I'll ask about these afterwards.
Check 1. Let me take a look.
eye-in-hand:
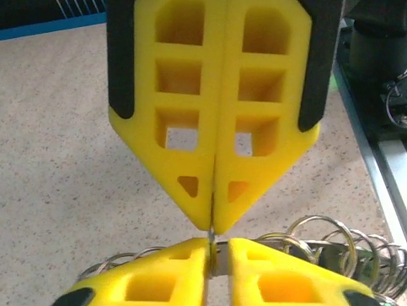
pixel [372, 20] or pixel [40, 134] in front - pixel [372, 20]
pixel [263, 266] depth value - 7 cm
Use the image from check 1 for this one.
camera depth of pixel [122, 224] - 31 cm
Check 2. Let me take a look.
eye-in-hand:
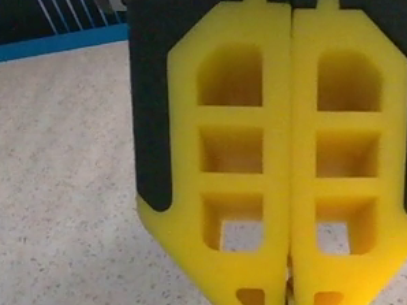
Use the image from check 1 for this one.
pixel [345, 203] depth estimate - 28 cm
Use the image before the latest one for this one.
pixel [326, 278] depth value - 7 cm
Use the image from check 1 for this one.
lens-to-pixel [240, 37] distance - 7 cm
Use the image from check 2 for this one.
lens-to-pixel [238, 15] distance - 9 cm
